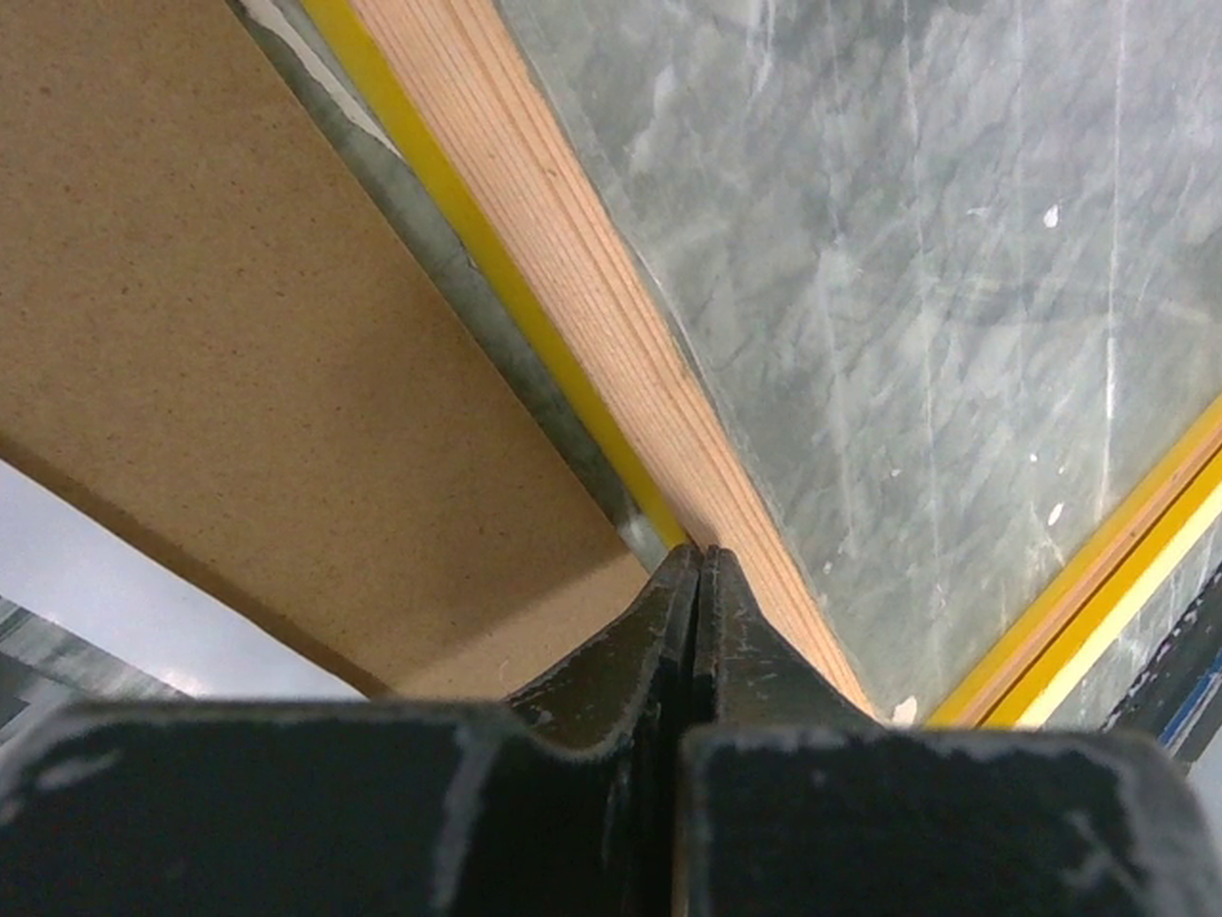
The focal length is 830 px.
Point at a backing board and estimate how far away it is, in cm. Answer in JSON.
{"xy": [178, 325], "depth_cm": 10.4}
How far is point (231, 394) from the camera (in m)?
0.110
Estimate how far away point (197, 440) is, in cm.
10.9
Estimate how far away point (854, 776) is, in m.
0.032
